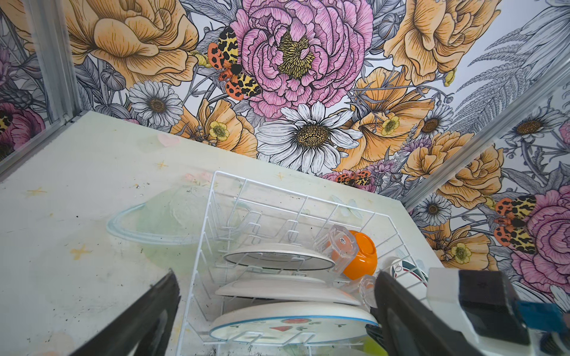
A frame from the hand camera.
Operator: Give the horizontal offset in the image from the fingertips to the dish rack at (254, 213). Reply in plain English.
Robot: The left/right gap between the gripper fingers and the dish rack measures 5.3 cm to the left.
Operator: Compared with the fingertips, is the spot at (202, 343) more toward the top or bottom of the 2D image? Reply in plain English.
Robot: The spot at (202, 343) is closer to the bottom edge than the fingertips.
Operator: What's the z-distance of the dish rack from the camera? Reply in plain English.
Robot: The camera depth at the dish rack is 49.1 cm.
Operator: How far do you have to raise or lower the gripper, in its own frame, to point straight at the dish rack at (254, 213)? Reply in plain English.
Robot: The gripper's vertical error to the dish rack at (254, 213), expressed in its own frame, is 21.8 cm down.
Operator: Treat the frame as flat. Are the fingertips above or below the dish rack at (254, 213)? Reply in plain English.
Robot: The fingertips appear below the dish rack at (254, 213) in the frame.
